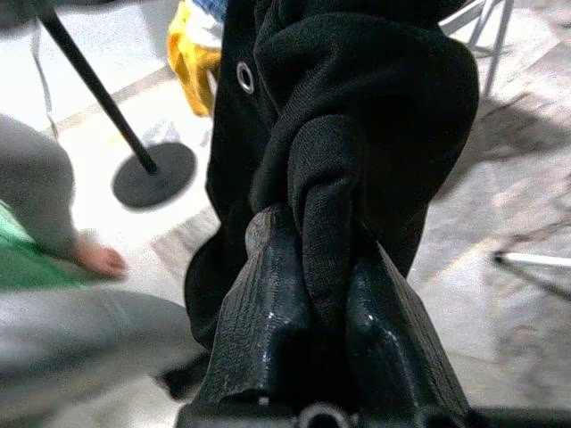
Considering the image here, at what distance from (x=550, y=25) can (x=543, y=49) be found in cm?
16.0

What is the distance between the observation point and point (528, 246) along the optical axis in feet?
2.76

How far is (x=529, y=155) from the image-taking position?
983 mm

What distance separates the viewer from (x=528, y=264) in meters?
0.79

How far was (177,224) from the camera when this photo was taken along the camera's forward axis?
1032mm

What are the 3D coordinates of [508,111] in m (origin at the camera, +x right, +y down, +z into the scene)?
(0.677, -0.296, 1.090)

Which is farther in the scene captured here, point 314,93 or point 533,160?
point 533,160

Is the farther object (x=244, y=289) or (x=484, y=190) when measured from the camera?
(x=484, y=190)

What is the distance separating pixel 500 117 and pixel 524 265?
1.634ft

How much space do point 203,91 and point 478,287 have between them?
2.307 ft

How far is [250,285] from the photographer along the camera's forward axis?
60 millimetres

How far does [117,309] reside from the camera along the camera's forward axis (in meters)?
0.36

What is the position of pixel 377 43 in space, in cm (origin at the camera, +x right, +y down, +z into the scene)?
(1.9, -3.4, 7.4)

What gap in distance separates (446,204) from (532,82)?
23.09 inches

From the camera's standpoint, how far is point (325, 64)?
76 mm

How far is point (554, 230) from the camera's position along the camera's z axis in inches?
33.61

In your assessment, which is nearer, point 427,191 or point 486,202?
point 427,191

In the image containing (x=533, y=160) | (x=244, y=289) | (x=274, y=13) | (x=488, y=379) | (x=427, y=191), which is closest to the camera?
(x=244, y=289)

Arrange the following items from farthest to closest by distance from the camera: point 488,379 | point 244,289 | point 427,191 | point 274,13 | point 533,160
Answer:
point 533,160, point 488,379, point 427,191, point 274,13, point 244,289

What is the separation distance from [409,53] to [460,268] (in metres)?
0.86

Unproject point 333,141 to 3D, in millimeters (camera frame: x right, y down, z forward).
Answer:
(9, -13, 67)

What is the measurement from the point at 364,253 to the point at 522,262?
2.895 feet

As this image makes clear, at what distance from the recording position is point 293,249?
6.6 cm
